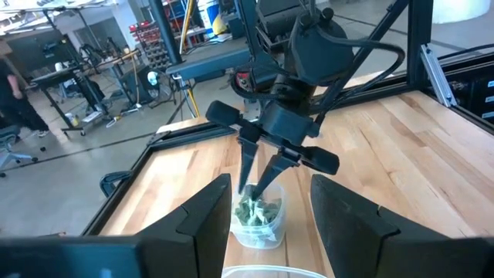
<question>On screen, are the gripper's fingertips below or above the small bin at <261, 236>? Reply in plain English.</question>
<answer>In the shot, the gripper's fingertips are above the small bin at <261, 236>.</answer>
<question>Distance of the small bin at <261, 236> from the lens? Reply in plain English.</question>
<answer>I'd estimate 32.4 centimetres.</answer>
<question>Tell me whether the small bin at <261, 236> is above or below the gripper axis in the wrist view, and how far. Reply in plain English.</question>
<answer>I'd say 17.2 centimetres down.</answer>
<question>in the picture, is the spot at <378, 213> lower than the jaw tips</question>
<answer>Yes.</answer>
